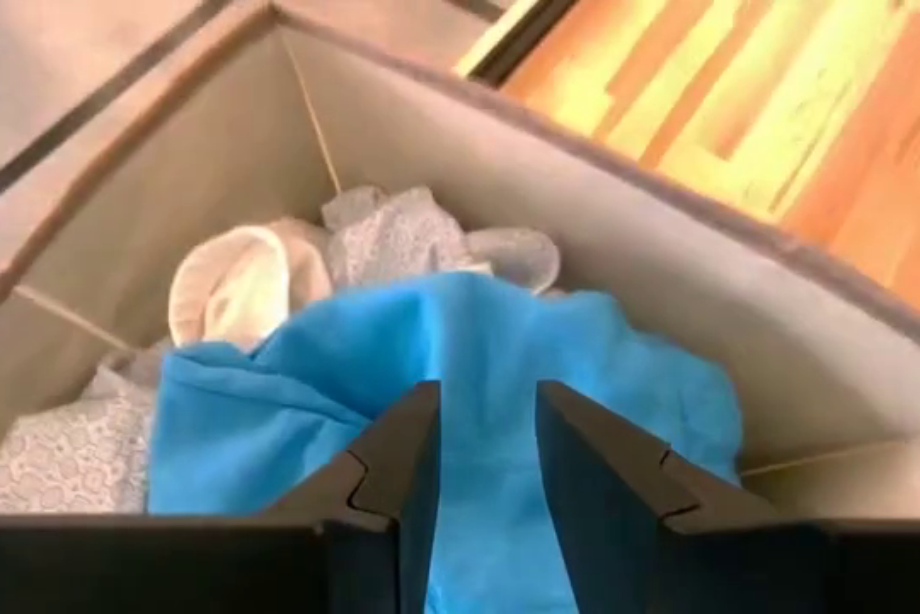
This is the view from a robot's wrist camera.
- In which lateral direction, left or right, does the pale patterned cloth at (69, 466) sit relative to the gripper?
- Left.
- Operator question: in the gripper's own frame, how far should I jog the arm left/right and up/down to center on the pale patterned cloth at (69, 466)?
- Left 14.1 centimetres; down 6.0 centimetres.
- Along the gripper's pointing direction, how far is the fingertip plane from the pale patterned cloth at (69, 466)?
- 6.3 centimetres.
